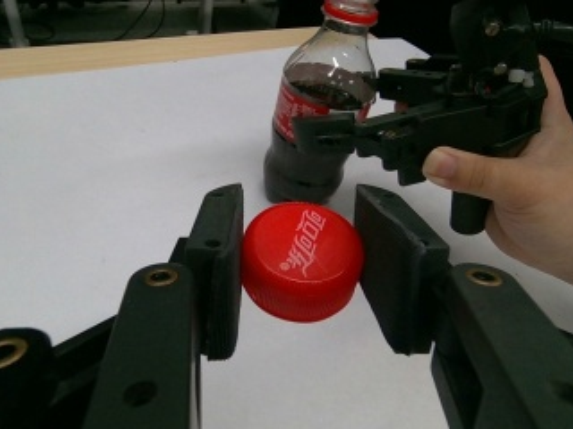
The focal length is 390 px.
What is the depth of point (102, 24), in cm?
167.8
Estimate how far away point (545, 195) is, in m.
0.204
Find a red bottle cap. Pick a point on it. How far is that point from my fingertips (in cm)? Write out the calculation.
Where the fingertips would meet: pixel (307, 236), depth ~ 11.2 cm
Red bottle cap: pixel (301, 261), depth ~ 9.5 cm
Ahead = object depth - fingertip depth = 9.5 - 11.2 = -1.7 cm
Right of the fingertips ~ -0.3 cm
Down from the fingertips ~ 0.5 cm
Distance = sqrt(ahead**2 + right**2 + down**2) = sqrt((-1.7)**2 + (-0.3)**2 + 0.5**2) = 1.8 cm
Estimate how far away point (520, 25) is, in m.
0.186
